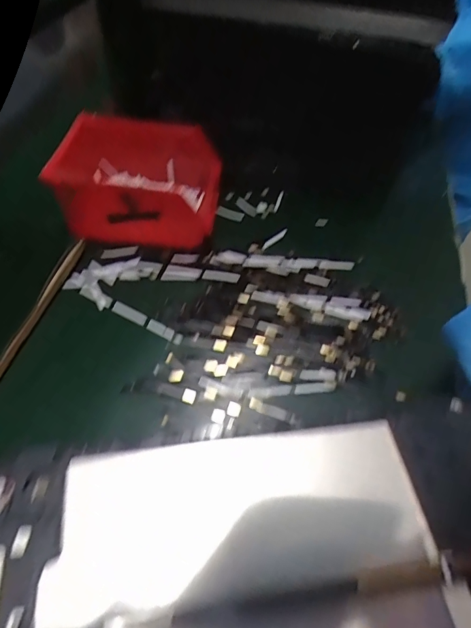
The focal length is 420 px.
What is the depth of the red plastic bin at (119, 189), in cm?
39.6
